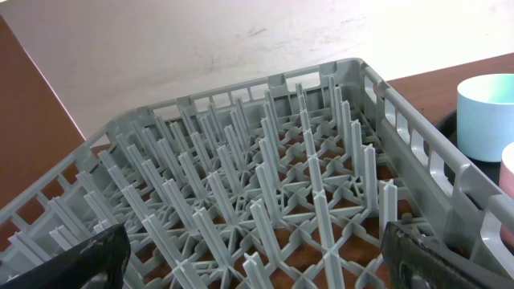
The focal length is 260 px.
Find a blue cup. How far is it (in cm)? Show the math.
Position in the image: (486, 91)
Endpoints: (485, 75), (485, 160)
Size in pixels = 160 - 75 = 85 px
Actual size ~ 10.3 cm
Distance from the camera = focal length * actual size / size in pixels = 260 * 10.3 / 85 = 31.5 cm
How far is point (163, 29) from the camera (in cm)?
55.2
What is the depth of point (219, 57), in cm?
57.6
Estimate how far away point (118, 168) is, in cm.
44.6
